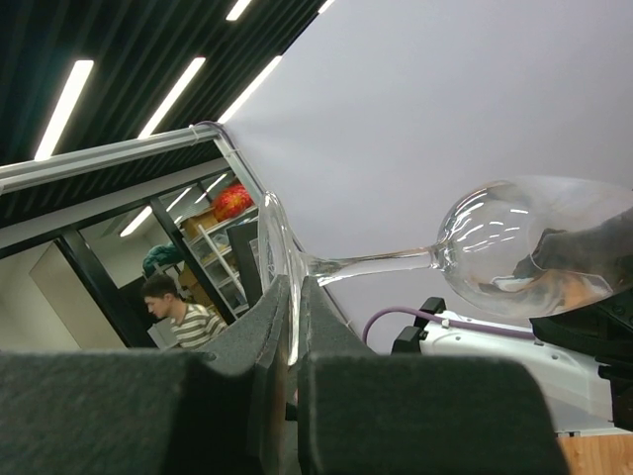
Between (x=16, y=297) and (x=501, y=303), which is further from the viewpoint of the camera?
(x=16, y=297)

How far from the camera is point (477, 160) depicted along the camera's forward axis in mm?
679

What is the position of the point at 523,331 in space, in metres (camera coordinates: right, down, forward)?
(0.219, 0.100, 0.398)

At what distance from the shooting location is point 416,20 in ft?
2.103

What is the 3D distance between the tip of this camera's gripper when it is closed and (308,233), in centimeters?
79.2

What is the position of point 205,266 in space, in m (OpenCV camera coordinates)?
(-1.278, 0.374, 4.535)

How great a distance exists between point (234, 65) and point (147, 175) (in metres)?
1.782

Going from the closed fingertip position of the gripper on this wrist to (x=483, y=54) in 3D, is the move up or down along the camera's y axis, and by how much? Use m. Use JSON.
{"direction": "up", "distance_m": 0.308}

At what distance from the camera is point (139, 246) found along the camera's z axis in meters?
4.358

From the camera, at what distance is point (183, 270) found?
449.2 cm

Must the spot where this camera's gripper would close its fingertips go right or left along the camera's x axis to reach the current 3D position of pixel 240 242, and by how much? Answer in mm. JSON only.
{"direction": "left", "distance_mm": 162}

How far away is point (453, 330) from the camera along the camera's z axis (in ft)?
1.440

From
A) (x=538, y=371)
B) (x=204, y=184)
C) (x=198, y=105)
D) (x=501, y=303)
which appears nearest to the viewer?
(x=501, y=303)

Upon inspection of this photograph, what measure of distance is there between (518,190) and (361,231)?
0.687 metres

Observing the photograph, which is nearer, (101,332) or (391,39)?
(391,39)

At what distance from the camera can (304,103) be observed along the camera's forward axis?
0.811m

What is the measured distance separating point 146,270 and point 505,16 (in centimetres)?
438.7

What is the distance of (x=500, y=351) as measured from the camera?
0.391 metres

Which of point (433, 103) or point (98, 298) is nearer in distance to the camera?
point (433, 103)

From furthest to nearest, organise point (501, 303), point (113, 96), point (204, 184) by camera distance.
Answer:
point (204, 184)
point (113, 96)
point (501, 303)

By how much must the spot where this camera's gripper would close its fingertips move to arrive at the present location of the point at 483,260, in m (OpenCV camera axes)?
(0.080, -0.008, 0.018)

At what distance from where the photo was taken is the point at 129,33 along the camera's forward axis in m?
2.169

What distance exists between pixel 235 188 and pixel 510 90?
420.6 cm

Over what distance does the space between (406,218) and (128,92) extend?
256.7cm

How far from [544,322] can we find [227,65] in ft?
10.765

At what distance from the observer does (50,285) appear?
3.935 metres

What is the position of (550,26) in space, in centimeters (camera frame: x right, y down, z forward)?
(34.6, -30.5, 55.6)
